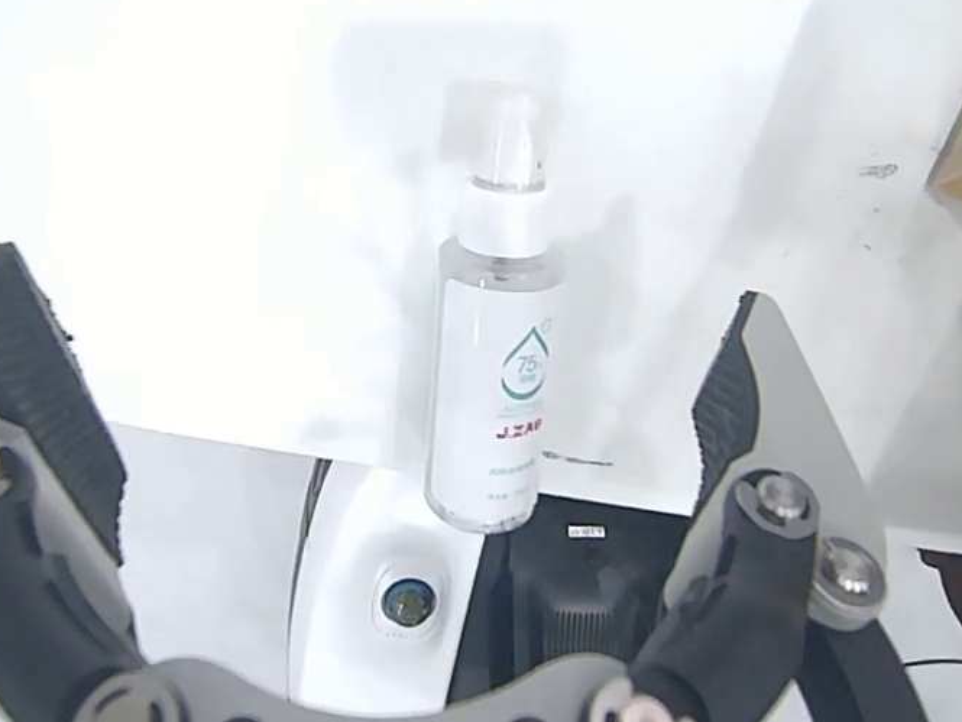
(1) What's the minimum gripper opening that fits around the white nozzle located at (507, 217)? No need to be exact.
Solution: Approximately 2 centimeters.
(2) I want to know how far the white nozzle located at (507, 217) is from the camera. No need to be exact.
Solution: Approximately 20 centimeters.
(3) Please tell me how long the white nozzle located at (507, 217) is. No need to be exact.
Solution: Approximately 4 centimeters.
